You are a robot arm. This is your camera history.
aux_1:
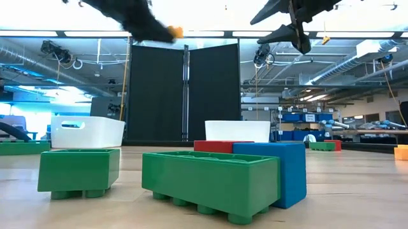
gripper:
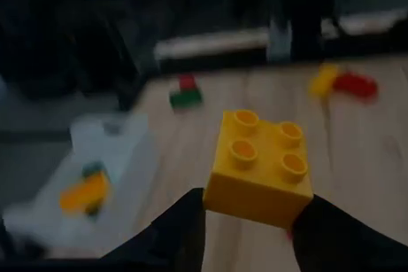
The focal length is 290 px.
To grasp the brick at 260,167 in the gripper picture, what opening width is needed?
3.0 cm.
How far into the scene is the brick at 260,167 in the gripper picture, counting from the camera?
8.7 cm.
